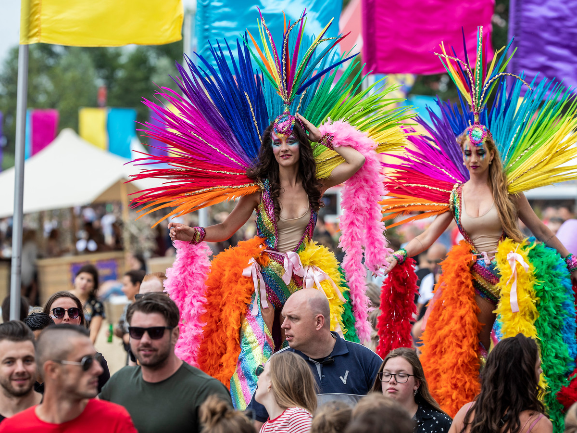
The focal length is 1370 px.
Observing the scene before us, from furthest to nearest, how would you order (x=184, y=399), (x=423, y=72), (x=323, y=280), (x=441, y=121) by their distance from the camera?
1. (x=423, y=72)
2. (x=441, y=121)
3. (x=323, y=280)
4. (x=184, y=399)

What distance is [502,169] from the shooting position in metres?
8.86

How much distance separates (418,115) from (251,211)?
62.6 inches

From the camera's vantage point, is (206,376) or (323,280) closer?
(206,376)

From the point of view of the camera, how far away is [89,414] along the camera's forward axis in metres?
4.71

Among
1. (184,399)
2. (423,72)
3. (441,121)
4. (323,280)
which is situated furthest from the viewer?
(423,72)

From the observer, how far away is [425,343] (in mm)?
8803

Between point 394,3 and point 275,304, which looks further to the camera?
point 394,3

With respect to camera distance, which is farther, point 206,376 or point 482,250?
point 482,250

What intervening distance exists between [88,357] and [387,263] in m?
4.14

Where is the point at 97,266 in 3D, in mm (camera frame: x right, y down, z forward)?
(-3617, 944, 26005)

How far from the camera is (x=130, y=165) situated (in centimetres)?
2750

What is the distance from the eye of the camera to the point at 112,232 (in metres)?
33.7

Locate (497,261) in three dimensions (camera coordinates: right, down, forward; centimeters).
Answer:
(129, 28, 844)

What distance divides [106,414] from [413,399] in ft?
7.15

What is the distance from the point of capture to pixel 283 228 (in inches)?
328

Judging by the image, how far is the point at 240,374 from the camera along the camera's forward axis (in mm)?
7758

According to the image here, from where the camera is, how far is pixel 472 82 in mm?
9014

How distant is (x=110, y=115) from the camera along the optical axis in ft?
122

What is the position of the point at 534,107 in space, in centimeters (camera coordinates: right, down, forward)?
(169, -75, 940)

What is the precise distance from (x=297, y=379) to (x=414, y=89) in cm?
3354

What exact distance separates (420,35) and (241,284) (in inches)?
244

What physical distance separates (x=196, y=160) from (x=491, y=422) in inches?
136
